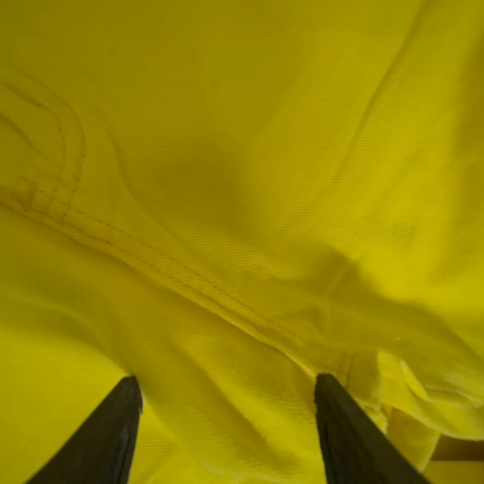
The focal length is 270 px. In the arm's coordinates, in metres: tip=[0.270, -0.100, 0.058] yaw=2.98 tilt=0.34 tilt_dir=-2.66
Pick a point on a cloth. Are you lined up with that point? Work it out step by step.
Cloth: at (223, 200)
Where the gripper would land: (201, 340)
Gap right in the picture ≈ 0.013 m
Gap up in the picture ≈ 0.057 m
Picture right, in the arm's axes = (cos(yaw), sin(yaw)) = (cos(2.98), sin(2.98)) = (-0.987, 0.161)
Picture up, in the arm's axes = (-sin(yaw), cos(yaw)) = (-0.161, -0.987)
Move = gap right * picture right + gap up * picture up = 0.013 * (-0.987, 0.161) + 0.057 * (-0.161, -0.987) = (-0.022, -0.054) m
Target = tip + move = (0.270, -0.100) + (-0.022, -0.054) = (0.248, -0.154) m
Distance to move = sqrt((-0.022)^2 + (-0.054)^2) = 0.058 m
Lined up (within 0.02 m)? 0.058 >= 0.02, so no
